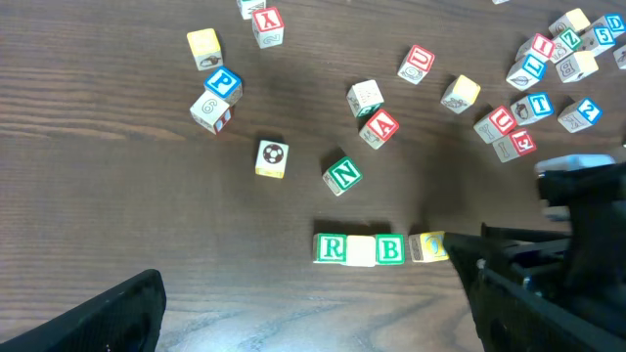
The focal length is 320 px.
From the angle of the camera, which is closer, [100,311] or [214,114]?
[100,311]

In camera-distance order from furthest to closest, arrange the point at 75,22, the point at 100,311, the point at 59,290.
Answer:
the point at 75,22
the point at 59,290
the point at 100,311

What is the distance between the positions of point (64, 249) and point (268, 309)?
0.207 metres

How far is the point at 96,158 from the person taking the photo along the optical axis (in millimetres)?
329

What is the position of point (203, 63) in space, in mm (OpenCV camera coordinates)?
(-126, -129, 359)

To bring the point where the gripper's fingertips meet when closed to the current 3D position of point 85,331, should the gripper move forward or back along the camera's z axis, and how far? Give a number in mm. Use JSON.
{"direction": "back", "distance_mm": 29}

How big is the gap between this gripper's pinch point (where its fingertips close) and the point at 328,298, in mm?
256

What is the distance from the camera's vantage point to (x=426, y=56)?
391mm

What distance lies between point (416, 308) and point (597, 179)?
22.6 cm

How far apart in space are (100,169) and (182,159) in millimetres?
82

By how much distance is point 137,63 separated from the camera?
1.182 ft

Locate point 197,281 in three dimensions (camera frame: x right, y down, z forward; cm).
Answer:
(-11.8, 10.5, 31.7)

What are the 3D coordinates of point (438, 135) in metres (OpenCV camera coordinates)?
(0.156, -0.052, 0.402)

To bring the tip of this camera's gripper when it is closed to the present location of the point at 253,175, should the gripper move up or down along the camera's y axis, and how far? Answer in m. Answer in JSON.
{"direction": "up", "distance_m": 0.035}

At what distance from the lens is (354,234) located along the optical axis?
0.354 metres

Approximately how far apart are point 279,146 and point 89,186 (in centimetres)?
19.8

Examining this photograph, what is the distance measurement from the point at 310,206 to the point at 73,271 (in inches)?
9.41

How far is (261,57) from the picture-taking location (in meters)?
0.388

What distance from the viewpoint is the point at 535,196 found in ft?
1.324

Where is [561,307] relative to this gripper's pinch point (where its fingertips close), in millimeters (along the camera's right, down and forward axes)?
(153, 47, 99)

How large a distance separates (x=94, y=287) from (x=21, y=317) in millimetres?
61

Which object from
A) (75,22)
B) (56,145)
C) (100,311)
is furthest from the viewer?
(75,22)

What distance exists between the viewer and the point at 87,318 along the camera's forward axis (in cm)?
6.7

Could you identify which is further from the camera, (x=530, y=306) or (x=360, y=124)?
(x=360, y=124)

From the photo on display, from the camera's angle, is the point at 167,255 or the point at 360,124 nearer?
the point at 167,255

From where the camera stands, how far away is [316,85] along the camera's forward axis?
391mm

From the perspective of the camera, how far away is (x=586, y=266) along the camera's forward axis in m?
0.177
